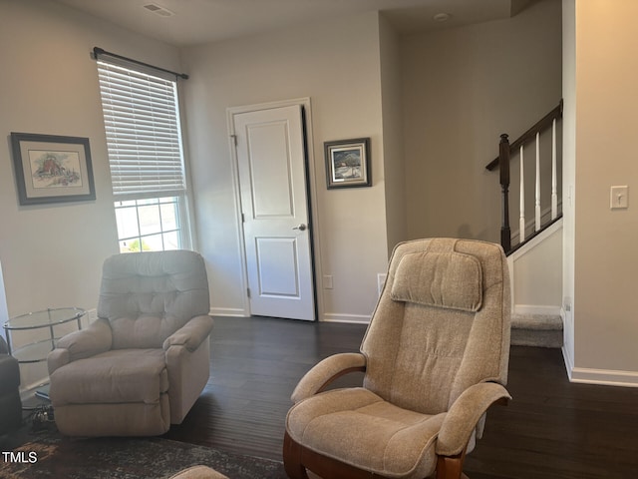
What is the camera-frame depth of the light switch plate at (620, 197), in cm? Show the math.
Opposite edges: (619, 185), (619, 209)
Real size parallel to the image plane ≈ 13.9 cm
Apparent size = 209 − 185 = 24 px
Focal length ≈ 470 px
Distance from the camera = focal length × real size ÷ apparent size = 470 × 13.9 ÷ 24 = 272.2 cm
